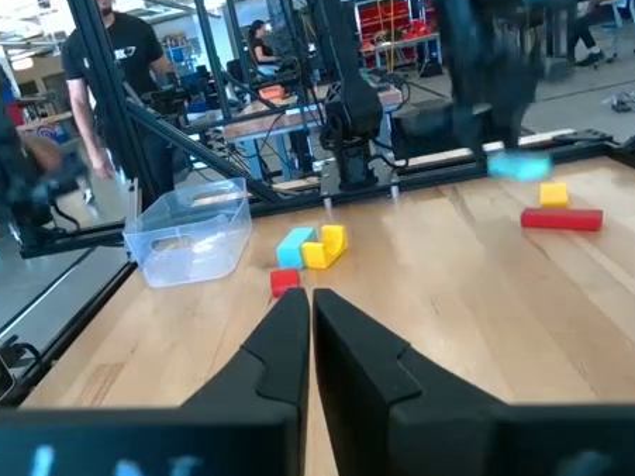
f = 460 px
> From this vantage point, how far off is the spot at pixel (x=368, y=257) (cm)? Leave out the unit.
55
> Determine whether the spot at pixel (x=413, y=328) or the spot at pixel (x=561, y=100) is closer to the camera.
spot at pixel (x=413, y=328)
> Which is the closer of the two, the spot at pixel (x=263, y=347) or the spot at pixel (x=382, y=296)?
spot at pixel (x=263, y=347)
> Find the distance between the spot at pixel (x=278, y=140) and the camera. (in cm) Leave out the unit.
204
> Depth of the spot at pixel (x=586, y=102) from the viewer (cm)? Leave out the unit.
440
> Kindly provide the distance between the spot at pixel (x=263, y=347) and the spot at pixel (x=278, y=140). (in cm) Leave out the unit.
203
